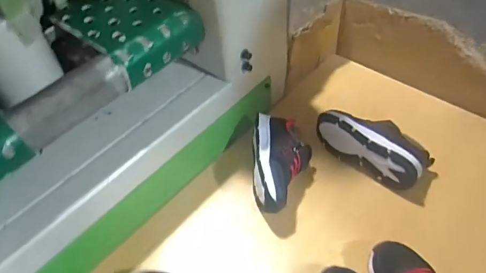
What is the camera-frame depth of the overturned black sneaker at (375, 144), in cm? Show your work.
Edge pixels: (319, 114), (422, 175)
True span across the line of sight ≈ 19.3 cm
Apparent span = √((422 − 319)² + (175 − 114)²) = 120 px
Focal length ≈ 400 px
Distance = focal length × true span / apparent span = 400 × 19.3 / 120 = 64.3 cm
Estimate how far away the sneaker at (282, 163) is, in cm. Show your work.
Edge pixels: (276, 116), (276, 212)
True span across the line of sight ≈ 15.3 cm
Apparent span = 212 − 116 = 96 px
Distance = focal length × true span / apparent span = 400 × 15.3 / 96 = 63.8 cm
